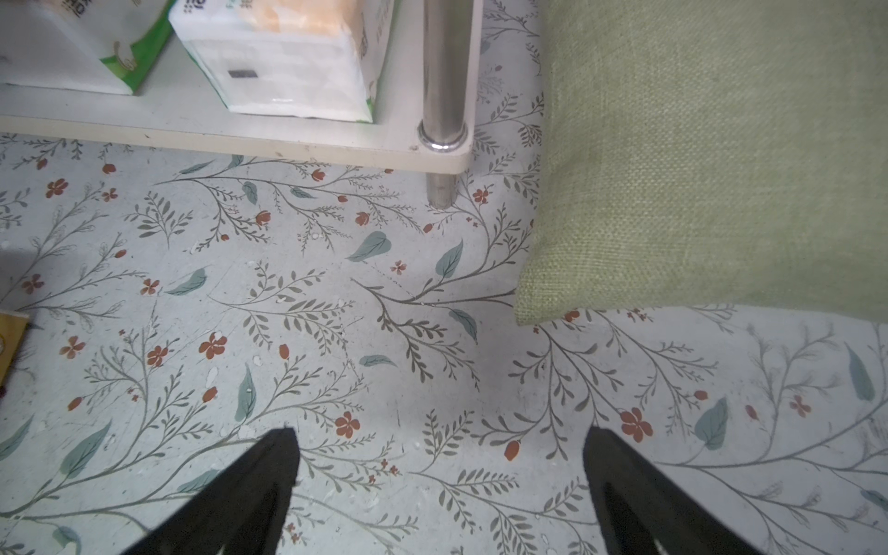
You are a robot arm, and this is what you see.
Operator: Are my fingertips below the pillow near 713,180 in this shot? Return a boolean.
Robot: true
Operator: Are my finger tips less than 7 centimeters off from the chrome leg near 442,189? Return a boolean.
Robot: false
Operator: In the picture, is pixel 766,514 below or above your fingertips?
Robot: below
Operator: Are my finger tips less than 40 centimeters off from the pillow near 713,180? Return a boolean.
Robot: true
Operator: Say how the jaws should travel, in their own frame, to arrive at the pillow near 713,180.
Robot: right 11.6 centimeters, then up 6.1 centimeters, then forward 7.4 centimeters
